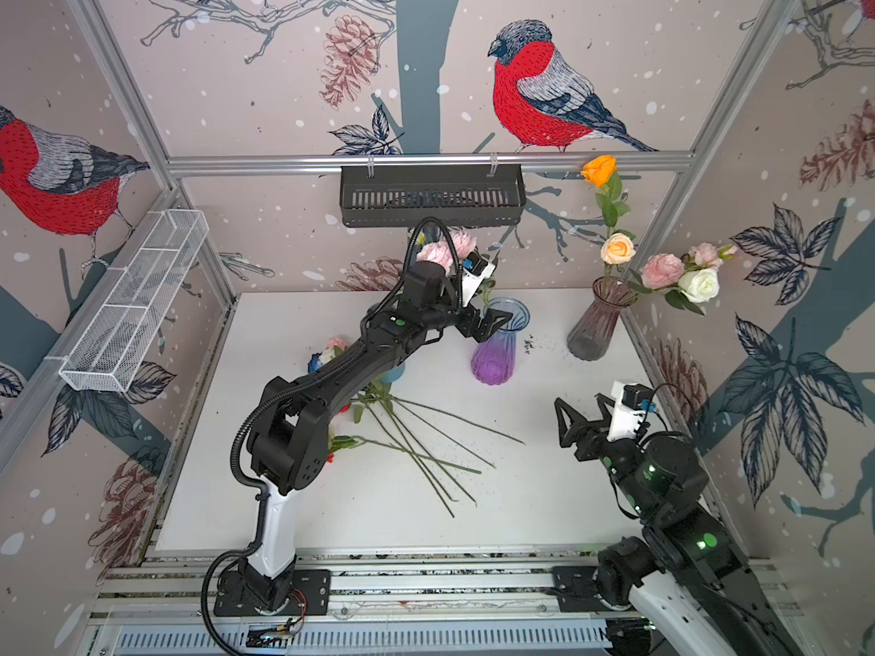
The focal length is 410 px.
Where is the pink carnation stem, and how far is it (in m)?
(663, 270), 0.829 m
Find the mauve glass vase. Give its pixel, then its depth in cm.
(588, 339), 106.2 cm
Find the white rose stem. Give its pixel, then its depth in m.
(696, 287), 0.668 m
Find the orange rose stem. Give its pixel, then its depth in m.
(599, 170), 0.905 m
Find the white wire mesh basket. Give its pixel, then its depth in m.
(164, 246), 0.919 m
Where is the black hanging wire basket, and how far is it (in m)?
(397, 199), 1.097 m
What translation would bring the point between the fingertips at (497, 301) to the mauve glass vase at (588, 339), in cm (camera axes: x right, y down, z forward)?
28.5, 8.1, 23.0
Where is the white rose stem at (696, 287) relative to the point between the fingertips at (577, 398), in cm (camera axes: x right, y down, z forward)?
16.9, -18.8, -5.4
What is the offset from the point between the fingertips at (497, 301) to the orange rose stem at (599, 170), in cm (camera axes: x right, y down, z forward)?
23.9, -29.1, 7.3
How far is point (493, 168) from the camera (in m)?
0.947
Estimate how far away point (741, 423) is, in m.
0.836
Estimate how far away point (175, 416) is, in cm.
101.5
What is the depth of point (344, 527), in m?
0.819
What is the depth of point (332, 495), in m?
0.881
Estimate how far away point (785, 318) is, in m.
0.723
